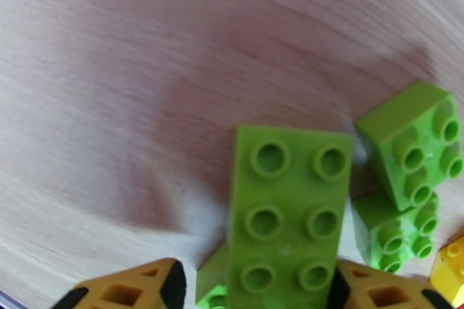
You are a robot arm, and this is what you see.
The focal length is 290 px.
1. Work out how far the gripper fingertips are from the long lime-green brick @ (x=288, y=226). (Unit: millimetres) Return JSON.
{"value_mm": 31}
